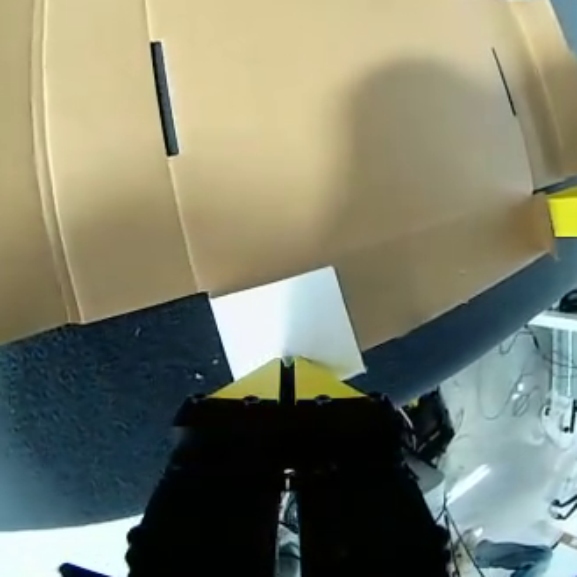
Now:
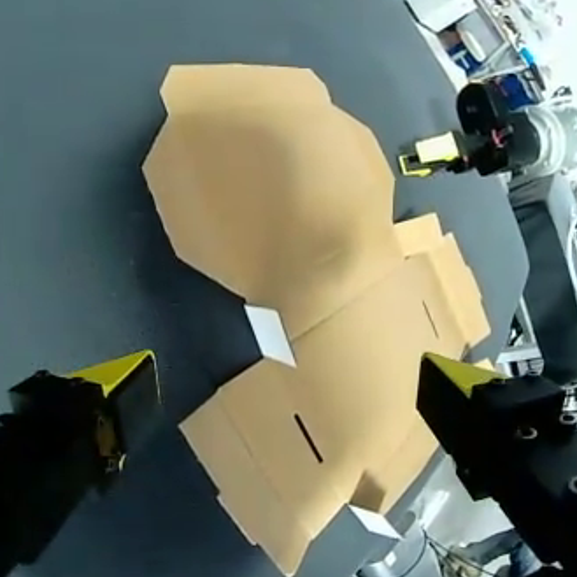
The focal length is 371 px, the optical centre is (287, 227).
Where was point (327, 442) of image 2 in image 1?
[199, 124]
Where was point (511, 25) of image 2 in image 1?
out of view
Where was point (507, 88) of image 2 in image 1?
out of view
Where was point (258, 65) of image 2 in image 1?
out of view
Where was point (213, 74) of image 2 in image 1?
out of view
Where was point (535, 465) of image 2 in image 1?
on the gripper
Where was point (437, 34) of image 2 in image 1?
out of view
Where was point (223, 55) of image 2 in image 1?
out of view
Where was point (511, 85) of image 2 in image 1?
out of view
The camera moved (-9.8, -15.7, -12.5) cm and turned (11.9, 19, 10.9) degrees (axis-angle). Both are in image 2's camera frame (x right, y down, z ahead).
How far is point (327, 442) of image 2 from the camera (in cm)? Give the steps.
In image 1: (199, 124)
Lens distortion: too large to triangulate
Depth ≈ 23.0 cm
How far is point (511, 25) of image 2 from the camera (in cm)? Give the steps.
In image 1: out of view, so can't triangulate
Depth ≈ 343.2 cm
